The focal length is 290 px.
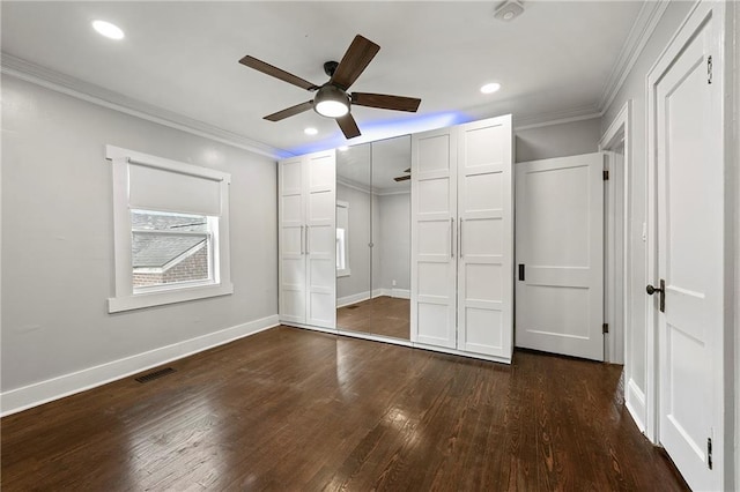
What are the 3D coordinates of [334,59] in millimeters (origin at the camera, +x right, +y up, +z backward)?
(-287, 1517, -2385)

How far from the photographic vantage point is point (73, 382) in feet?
8.53

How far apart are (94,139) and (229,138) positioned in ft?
4.73

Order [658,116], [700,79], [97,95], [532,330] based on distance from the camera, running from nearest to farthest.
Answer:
[700,79] < [658,116] < [97,95] < [532,330]

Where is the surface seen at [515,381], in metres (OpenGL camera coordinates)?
(1.35, -1.26, -2.73)

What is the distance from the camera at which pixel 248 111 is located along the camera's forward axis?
3.29m

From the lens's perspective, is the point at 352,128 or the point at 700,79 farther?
the point at 352,128

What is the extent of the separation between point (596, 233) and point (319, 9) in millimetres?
3281

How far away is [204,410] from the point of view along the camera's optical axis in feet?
7.55

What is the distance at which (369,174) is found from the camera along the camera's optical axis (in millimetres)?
3984

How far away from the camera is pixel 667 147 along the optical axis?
5.70 feet

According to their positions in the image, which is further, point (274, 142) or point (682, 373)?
point (274, 142)

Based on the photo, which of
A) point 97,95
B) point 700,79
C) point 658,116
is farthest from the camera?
point 97,95

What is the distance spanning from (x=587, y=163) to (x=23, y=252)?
5268mm

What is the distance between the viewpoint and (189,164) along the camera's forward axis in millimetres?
3516

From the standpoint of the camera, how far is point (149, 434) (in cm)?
202

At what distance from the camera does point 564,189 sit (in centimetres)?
325

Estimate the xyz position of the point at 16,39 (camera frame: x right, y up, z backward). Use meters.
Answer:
(-2.52, 1.47, -2.09)

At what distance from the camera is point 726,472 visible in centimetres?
119

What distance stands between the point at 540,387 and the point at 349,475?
6.21 feet

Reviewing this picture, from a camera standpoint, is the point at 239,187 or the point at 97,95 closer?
the point at 97,95

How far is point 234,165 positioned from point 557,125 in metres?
4.13

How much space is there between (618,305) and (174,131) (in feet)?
17.1
